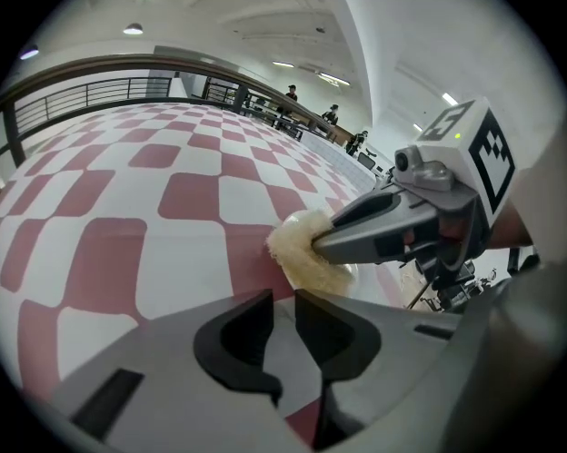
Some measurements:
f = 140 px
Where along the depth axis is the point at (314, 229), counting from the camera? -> I'd estimate 123 millimeters.
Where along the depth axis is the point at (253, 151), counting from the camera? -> I'd estimate 291 millimeters.
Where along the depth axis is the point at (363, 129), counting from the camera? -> I'd estimate 3750 millimeters.
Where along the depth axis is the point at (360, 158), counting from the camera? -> I'd estimate 2702 millimeters.
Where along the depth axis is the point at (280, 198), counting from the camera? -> I'd estimate 208 millimeters.
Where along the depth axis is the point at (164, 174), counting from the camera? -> I'd estimate 134 millimeters.
